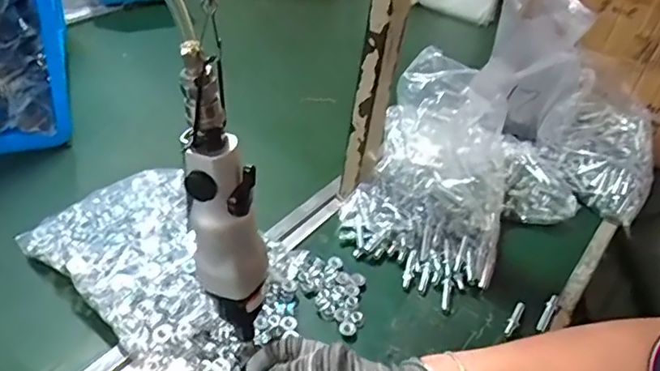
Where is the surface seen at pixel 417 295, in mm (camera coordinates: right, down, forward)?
(97, 121, 609)

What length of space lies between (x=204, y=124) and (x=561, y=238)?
0.54 metres

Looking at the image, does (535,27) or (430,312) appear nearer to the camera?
(430,312)

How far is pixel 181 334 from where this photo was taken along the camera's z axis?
0.50m

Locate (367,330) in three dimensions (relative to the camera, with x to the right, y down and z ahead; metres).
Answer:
(0.038, 0.148, 0.561)

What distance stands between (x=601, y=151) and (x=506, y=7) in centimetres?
24.4

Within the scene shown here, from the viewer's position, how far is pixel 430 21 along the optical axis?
1308 mm

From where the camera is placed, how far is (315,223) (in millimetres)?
674

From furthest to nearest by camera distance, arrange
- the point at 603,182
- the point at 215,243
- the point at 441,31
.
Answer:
1. the point at 441,31
2. the point at 603,182
3. the point at 215,243

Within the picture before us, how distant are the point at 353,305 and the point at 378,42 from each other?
0.27 m

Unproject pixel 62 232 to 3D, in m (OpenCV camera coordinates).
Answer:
(-0.282, 0.049, 0.582)

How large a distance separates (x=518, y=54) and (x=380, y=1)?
1.313ft

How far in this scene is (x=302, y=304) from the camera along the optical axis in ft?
1.87

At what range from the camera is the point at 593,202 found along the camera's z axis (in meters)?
0.75

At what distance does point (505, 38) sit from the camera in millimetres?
840

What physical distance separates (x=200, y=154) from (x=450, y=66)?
409mm

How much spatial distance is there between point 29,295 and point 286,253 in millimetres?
259

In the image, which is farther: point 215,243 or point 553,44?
point 553,44

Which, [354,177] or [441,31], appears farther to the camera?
[441,31]

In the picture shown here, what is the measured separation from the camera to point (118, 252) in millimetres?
558

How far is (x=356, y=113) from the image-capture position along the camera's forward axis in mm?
621

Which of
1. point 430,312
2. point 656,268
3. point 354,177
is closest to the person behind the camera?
point 430,312

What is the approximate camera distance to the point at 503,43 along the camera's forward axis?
0.85 metres
